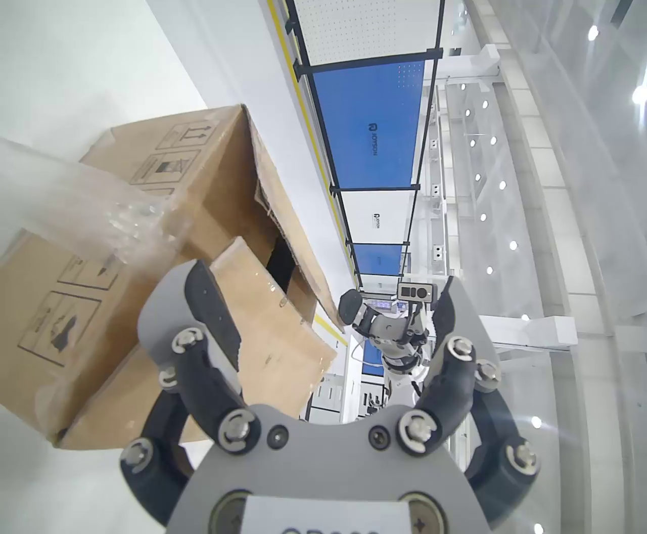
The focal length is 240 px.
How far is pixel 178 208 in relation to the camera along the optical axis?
14.7cm

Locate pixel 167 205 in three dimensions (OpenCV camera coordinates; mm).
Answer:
(-99, -38, 143)

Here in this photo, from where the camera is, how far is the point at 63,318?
0.117m

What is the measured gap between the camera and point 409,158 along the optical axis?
2699 mm

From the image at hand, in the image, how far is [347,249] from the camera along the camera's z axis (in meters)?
4.670

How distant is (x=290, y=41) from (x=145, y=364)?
255.3 centimetres

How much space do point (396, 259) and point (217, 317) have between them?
4.898m

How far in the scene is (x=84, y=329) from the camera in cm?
11.0

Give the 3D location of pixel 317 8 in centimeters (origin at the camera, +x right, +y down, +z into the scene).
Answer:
(-9.2, -185.6, 161.8)

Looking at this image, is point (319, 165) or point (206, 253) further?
point (319, 165)

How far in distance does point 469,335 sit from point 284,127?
7.175ft

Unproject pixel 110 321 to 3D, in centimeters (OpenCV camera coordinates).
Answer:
(-10.5, 2.6, 11.1)

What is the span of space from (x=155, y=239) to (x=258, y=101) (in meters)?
1.774

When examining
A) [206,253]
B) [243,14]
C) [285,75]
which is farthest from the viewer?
[285,75]

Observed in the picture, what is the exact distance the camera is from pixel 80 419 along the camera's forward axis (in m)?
0.099

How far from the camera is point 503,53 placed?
7439mm

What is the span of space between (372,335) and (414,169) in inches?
114.94

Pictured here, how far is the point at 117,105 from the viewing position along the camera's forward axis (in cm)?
24.0

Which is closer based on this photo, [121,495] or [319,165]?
[121,495]

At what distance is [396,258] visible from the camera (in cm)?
476.1

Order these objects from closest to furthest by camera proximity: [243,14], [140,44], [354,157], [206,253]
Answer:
[206,253]
[140,44]
[243,14]
[354,157]

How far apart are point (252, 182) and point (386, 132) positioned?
105.20 inches
